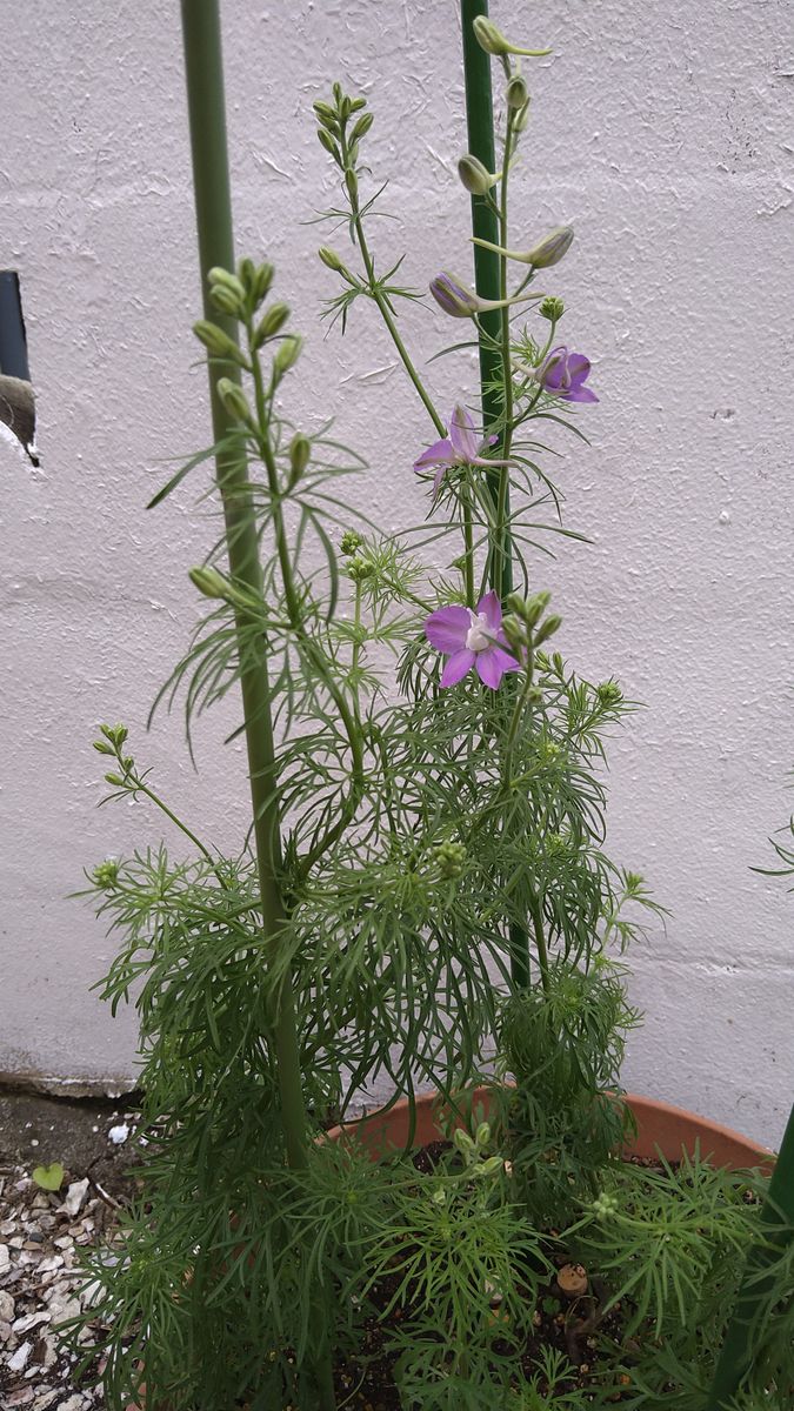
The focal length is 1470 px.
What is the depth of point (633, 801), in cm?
73.6
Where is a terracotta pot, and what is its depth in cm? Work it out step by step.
Location: (646, 1143)
Edges: (332, 1130), (768, 1151)
Size in the image = √((768 - 332)² + (1151 - 1130)²) = 437 px
True size ≈ 19.5 cm
Distance from the camera = focal length · true size / size in the image = 1470 · 19.5 / 437 = 65.6 cm
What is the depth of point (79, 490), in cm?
72.4
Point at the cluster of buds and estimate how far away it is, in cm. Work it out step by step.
Location: (342, 133)
Edges: (338, 84), (353, 202)
Size in the image = √((353 - 338)² + (202 - 84)²) = 119 px
True size ≈ 3.6 cm
Distance from the camera = focal length · true size / size in the image = 1470 · 3.6 / 119 = 44.5 cm
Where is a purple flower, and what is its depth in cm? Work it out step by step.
Location: (471, 641)
Edges: (447, 608), (499, 682)
Size in the image = √((499 - 447)² + (682 - 608)²) = 90 px
True size ≈ 2.7 cm
Distance from the camera = focal length · true size / size in the image = 1470 · 2.7 / 90 = 44.1 cm
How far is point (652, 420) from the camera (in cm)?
66.0
